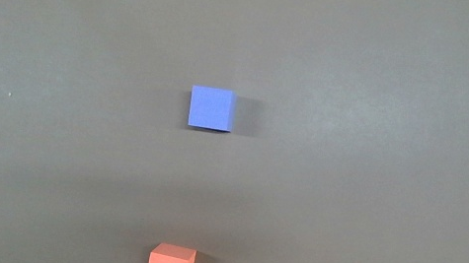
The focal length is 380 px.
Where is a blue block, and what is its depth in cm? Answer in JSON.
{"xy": [213, 104], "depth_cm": 56.6}
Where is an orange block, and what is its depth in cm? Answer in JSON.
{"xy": [171, 262], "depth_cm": 59.9}
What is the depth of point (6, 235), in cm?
66.6
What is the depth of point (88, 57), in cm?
62.1
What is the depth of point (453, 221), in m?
0.628
